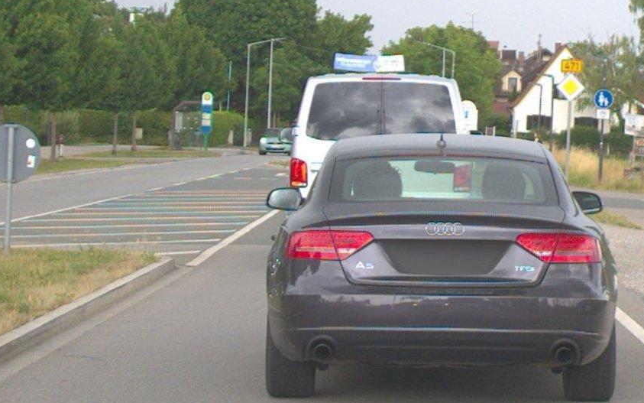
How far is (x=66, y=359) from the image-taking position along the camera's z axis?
1613cm

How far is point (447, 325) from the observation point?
12.5 metres

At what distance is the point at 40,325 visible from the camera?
56.6ft

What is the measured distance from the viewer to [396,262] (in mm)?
12674

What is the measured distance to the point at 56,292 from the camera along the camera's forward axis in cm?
2062

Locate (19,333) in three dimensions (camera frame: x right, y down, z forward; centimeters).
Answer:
(-191, 83, 1662)

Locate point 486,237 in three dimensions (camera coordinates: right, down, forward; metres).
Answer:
(0.79, 0.17, 12.61)

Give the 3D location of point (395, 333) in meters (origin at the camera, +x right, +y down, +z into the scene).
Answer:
(0.35, 0.63, 12.59)

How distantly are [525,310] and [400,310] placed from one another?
23.4 inches

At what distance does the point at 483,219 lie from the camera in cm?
1260

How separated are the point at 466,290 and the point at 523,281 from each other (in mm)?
301

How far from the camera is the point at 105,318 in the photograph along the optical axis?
19253 millimetres

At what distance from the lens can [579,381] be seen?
13.4 m

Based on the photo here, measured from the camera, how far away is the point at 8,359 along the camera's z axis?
1525cm
